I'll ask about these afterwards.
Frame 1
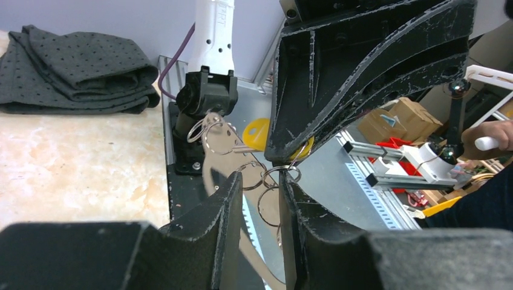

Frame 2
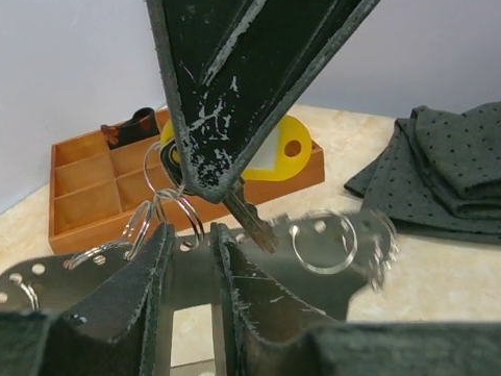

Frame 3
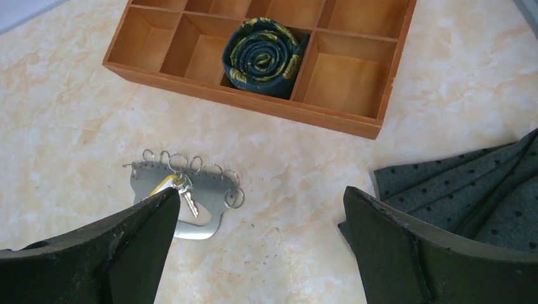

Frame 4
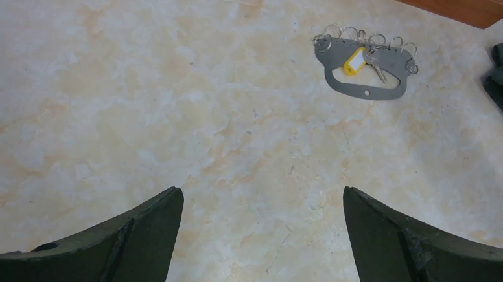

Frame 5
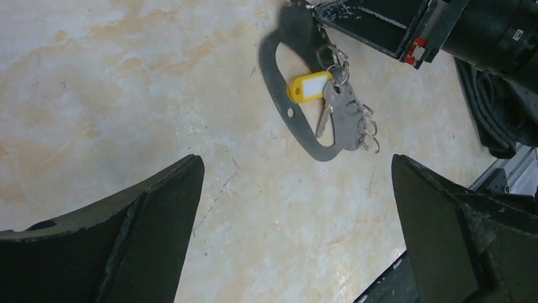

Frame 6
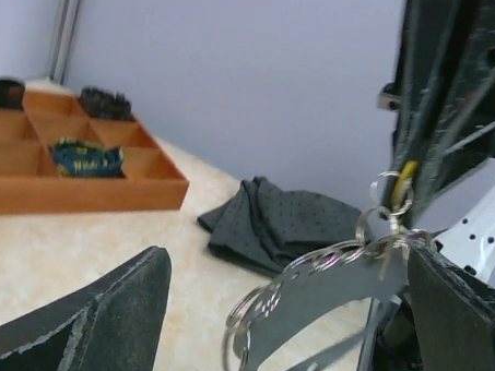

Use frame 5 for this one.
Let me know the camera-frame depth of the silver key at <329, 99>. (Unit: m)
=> 0.298 m.
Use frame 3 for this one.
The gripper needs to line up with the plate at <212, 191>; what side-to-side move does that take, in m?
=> Left by 0.063 m.
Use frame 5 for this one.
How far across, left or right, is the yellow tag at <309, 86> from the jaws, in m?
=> Right by 0.011 m.
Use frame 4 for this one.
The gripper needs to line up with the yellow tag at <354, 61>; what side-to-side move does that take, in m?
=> Right by 0.127 m.
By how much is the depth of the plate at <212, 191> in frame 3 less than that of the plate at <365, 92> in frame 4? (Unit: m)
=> 0.055 m.
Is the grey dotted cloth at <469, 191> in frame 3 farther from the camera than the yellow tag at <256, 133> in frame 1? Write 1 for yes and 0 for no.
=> 1
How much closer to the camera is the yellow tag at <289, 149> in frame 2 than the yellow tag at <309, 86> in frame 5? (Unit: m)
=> 0.136 m.
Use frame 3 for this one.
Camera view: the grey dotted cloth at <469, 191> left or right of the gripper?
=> Right.
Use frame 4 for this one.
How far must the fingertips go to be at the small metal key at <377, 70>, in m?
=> 0.325 m.
